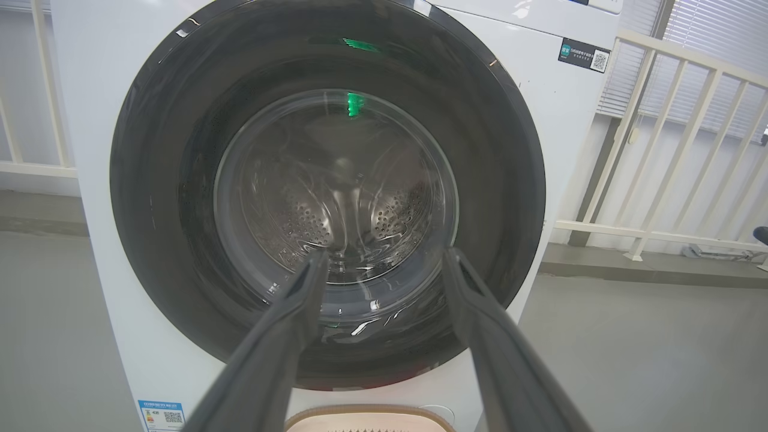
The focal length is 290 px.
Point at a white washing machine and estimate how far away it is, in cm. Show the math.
Location: (294, 126)
Edges: (86, 216), (555, 216)
Apparent size = 555 - 86 = 469 px
True size: about 58.1 cm
Depth = focal length * true size / apparent size = 290 * 58.1 / 469 = 35.9 cm
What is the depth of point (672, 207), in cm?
139.9
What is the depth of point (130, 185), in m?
0.28
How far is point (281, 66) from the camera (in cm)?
28.1
